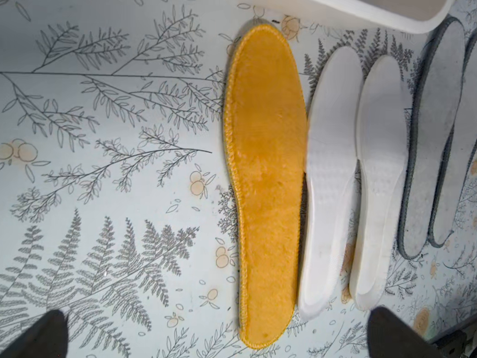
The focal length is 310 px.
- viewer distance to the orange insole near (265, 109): 0.230 m
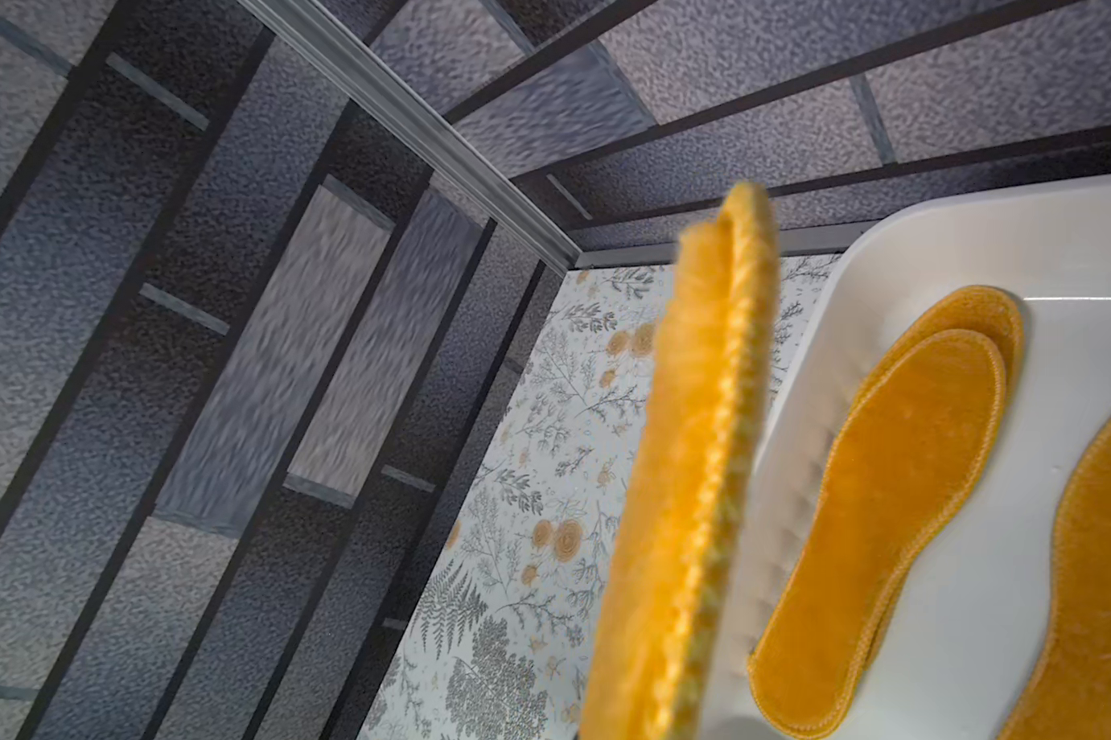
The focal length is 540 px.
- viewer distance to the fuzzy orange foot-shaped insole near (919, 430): 0.317 m
